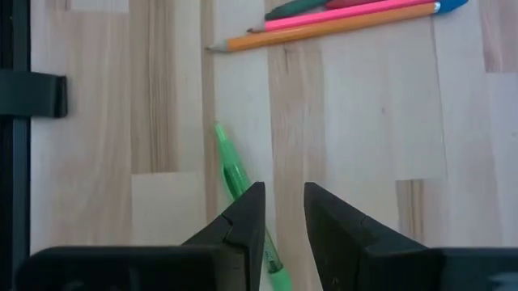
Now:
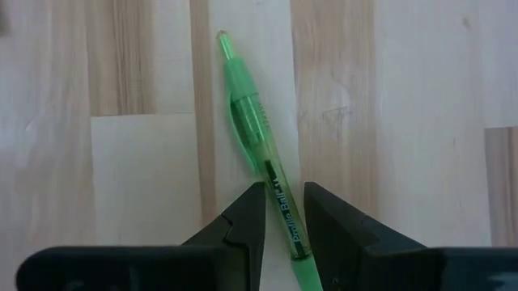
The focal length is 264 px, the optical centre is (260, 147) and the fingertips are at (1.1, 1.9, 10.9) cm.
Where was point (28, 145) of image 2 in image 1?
[87, 194]
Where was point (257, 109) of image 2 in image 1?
[242, 173]
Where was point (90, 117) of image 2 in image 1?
[131, 175]
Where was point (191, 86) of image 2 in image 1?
[202, 153]
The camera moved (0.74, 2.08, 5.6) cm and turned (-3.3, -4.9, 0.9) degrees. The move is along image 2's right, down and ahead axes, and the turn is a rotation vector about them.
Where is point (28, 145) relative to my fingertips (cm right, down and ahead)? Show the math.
Same point in image 1: (87, 194)
Lens distortion: small
Without the rotation = (87, 194) rotated by (3.3, 4.9, -0.9) degrees = (119, 179)
Parallax in x = 119 - 28 = 91 px
Pixels from centre = 119 - 260 = -141 px
Depth = (focal length * move right - pixels from centre * move ahead) / parallax = (264 * 0.74 - (-141) * 5.6) / 91 = (195.36 - (-789.6)) / 91 = 984.96 / 91 = 10.8 cm
Right of the camera = (x - centre x) * depth / focal length = (28 - 260) * 10.8 / 264 = -9.5 cm
Down from the camera = (y - centre y) * depth / focal length = (145 - 147) * 10.8 / 264 = -0.1 cm
From the fingertips = (right, down, depth) - fingertips = (-9.5, -0.1, 10.8) - (1.1, 1.9, 10.9) = (-10.6, -2.0, -0.1) cm
Would closing now pinch that exact spot? no
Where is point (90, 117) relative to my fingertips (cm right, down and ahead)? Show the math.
Same point in image 1: (131, 175)
Lens distortion: small
Without the rotation = (131, 175) rotated by (3.3, 4.9, -0.9) degrees = (159, 161)
Parallax in x = 159 - 90 = 69 px
Pixels from centre = 159 - 260 = -101 px
Depth = (focal length * move right - pixels from centre * move ahead) / parallax = (264 * 0.74 - (-101) * 5.6) / 69 = (195.36 - (-565.6)) / 69 = 760.96 / 69 = 11.0 cm
Right of the camera = (x - centre x) * depth / focal length = (90 - 260) * 11.0 / 264 = -7.1 cm
Down from the camera = (y - centre y) * depth / focal length = (117 - 147) * 11.0 / 264 = -1.2 cm
From the fingertips = (right, down, depth) - fingertips = (-7.1, -1.2, 11.0) - (1.1, 1.9, 10.9) = (-8.2, -3.1, 0.1) cm
Would closing now pinch that exact spot? no
